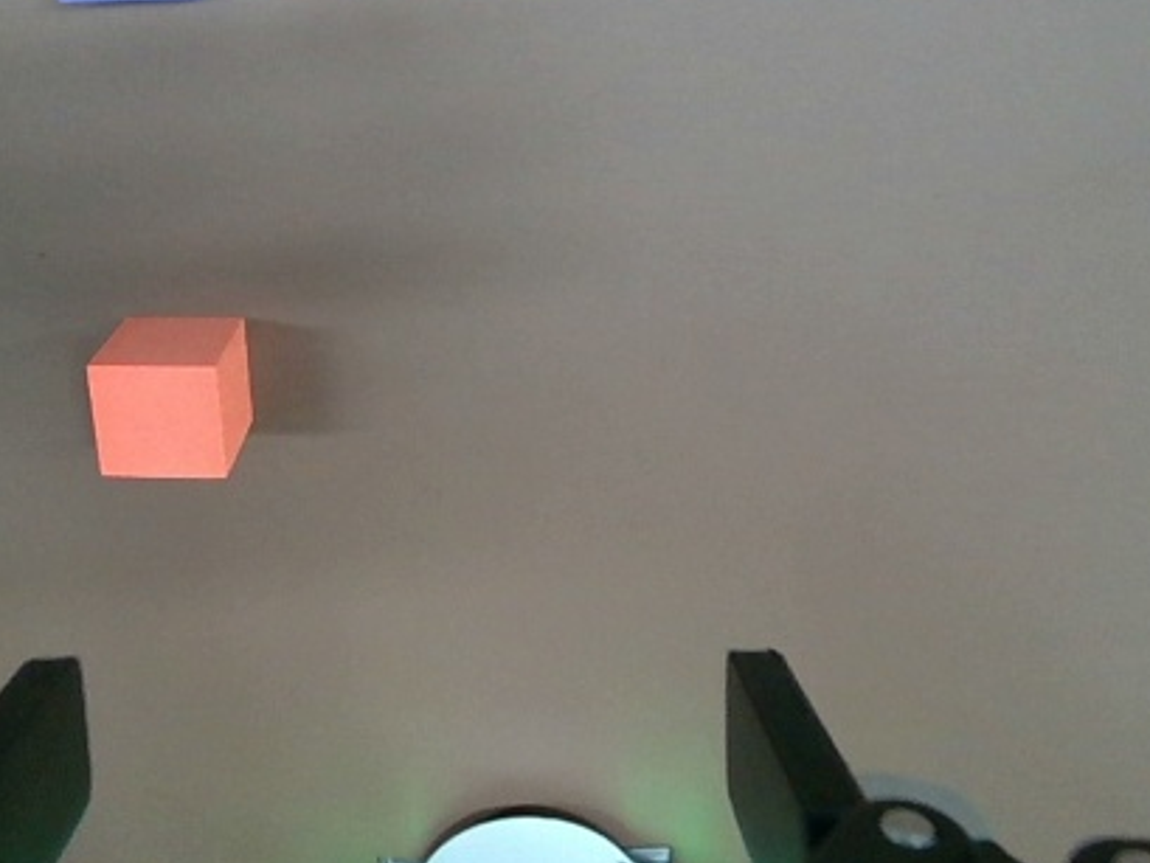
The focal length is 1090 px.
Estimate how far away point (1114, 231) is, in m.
0.534
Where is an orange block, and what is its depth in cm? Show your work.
Position in the image: (170, 378)
Opposite edges: (170, 319), (170, 476)
Size in the image = 476 - 319 = 157 px
Physical size ≈ 7.9 cm
Distance from the camera = focal length × physical size / size in the image = 1090 × 7.9 / 157 = 54.8 cm
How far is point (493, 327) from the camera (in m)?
0.561
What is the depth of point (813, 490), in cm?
59.1
